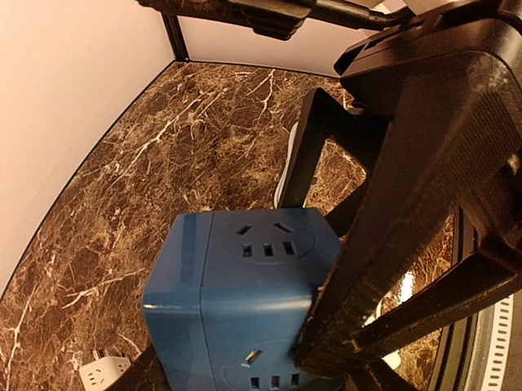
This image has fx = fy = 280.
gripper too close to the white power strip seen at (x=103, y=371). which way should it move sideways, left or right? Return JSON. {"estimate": "right"}
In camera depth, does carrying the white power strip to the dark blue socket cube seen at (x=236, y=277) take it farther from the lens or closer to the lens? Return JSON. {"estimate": "closer"}
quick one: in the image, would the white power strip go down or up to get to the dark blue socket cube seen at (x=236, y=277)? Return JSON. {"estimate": "up"}
